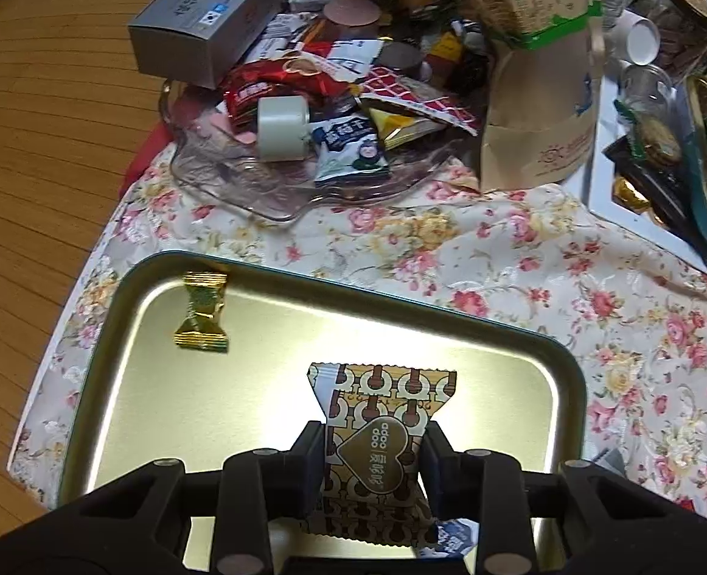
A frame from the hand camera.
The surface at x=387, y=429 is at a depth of 13.6 cm.
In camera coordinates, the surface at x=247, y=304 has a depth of 29.4 cm.
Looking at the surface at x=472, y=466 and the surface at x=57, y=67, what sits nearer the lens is the surface at x=472, y=466.
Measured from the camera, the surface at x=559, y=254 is 30.4 cm away.
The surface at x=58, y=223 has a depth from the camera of 68.9 cm.
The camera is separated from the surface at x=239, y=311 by 29.2 cm.
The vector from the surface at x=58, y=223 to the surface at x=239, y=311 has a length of 62.2 cm.
